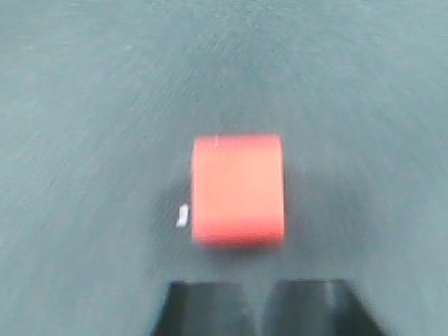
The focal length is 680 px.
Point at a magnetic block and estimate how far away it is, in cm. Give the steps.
Location: (237, 209)
Edges: (192, 190), (282, 190)
Size in the image = 282 − 192 = 90 px
Physical size ≈ 3.5 cm
Depth = focal length × physical size / size in the image = 680 × 3.5 / 90 = 26.4 cm
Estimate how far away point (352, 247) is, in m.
0.289
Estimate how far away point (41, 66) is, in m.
0.321
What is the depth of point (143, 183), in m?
0.301
